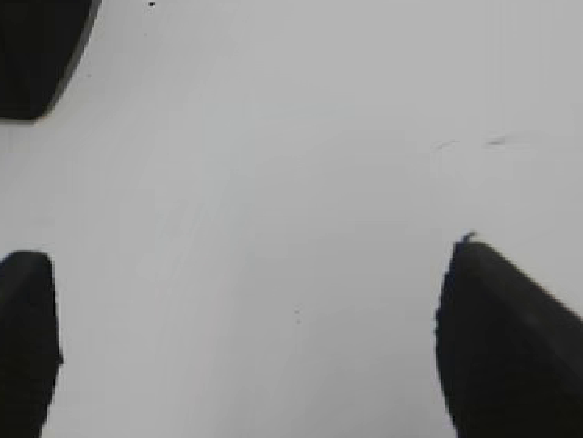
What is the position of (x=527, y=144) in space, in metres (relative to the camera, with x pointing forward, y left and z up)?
(0.401, -0.122, 0.039)

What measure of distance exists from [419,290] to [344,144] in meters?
0.086

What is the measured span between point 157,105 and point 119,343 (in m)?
0.132

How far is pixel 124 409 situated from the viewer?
33.4 cm

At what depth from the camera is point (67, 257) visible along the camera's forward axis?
36.6 centimetres

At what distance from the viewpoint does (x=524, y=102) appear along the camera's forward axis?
413 millimetres

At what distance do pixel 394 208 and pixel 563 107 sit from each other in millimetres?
112

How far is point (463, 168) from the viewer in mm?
393

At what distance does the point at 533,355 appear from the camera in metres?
0.091

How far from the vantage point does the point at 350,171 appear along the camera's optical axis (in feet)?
1.285

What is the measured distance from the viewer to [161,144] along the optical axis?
0.397m

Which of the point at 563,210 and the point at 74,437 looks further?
the point at 563,210

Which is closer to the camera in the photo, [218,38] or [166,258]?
[166,258]

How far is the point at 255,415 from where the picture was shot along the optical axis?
33.4 cm

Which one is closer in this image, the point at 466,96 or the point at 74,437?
the point at 74,437

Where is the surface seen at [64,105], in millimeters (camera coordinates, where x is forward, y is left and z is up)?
(408, 123, 61)

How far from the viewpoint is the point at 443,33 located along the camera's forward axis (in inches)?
17.15

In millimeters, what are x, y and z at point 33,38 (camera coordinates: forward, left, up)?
(384, 133, 93)

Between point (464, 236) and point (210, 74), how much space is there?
0.162 m

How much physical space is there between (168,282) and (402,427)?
0.122 meters

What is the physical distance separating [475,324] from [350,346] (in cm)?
24.4
